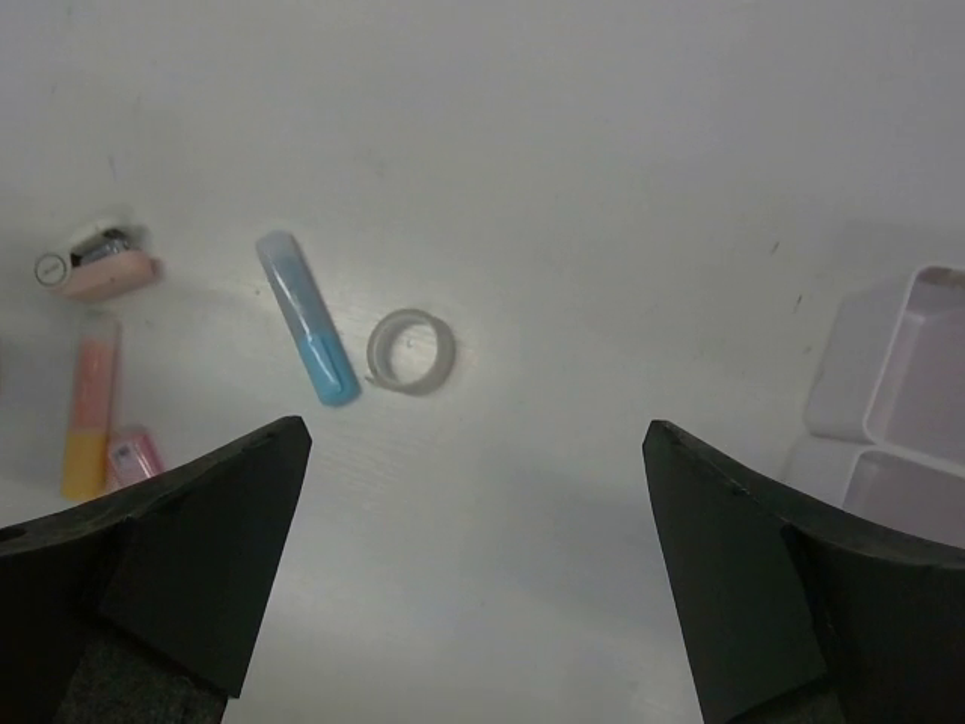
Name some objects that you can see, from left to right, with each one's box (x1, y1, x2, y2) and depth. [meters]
1. pink pencil sharpener: [35, 219, 157, 302], 0.373 m
2. pink eraser: [56, 249, 155, 302], 0.374 m
3. orange and yellow tube: [62, 314, 119, 502], 0.372 m
4. pink pencil sharpener: [107, 427, 164, 492], 0.373 m
5. blue tube: [256, 231, 360, 407], 0.365 m
6. clear tape roll: [366, 309, 455, 397], 0.374 m
7. white plastic bin: [786, 437, 965, 548], 0.339 m
8. white plastic bin: [805, 265, 965, 463], 0.350 m

